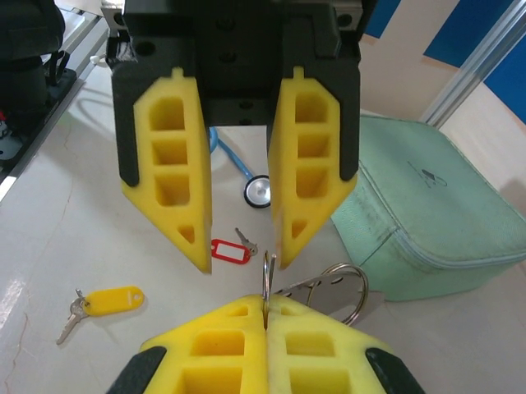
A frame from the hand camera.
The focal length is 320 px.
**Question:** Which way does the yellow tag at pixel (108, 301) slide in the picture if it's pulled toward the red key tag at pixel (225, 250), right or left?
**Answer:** right

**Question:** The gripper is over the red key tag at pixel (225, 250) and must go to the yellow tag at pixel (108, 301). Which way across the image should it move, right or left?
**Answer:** left

